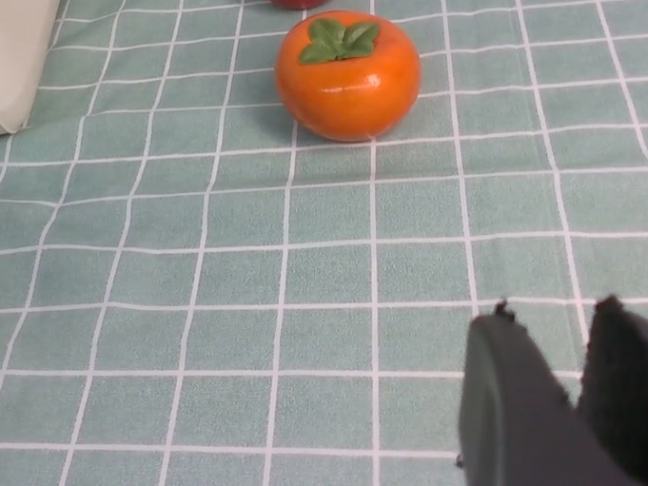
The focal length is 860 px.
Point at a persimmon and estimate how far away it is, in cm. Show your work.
Position in the image: (349, 54)
Edges: (274, 75), (420, 75)
Size in the image = 420 − 274 = 146 px
Physical size ≈ 8.3 cm
Depth = focal length × physical size ÷ size in the image = 860 × 8.3 ÷ 146 = 48.9 cm
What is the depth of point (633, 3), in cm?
55.3
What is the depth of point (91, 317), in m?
0.465
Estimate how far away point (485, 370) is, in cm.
9.5
